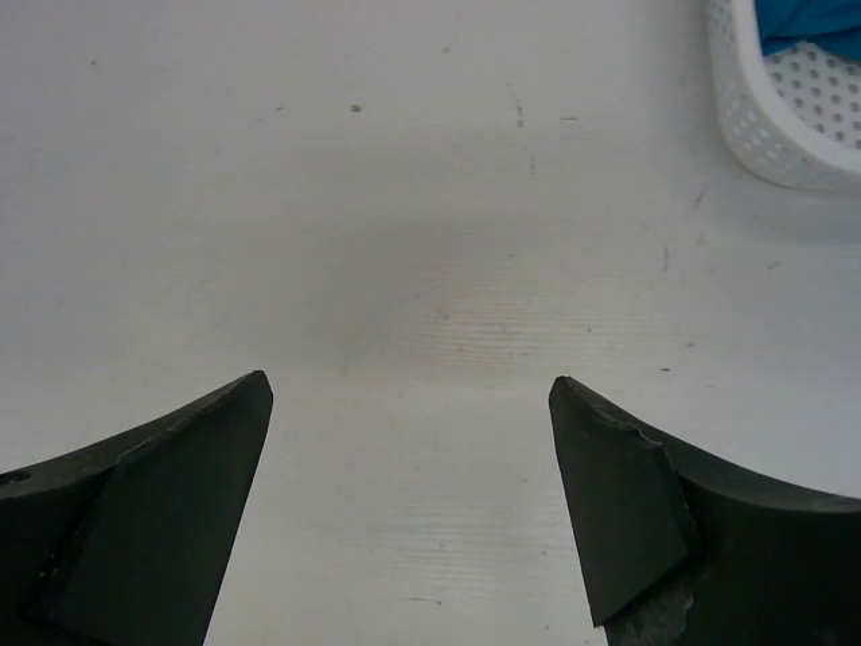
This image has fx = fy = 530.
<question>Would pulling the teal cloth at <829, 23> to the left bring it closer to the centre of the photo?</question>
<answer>Yes</answer>
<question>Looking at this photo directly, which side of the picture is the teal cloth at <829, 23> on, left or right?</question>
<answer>Right</answer>
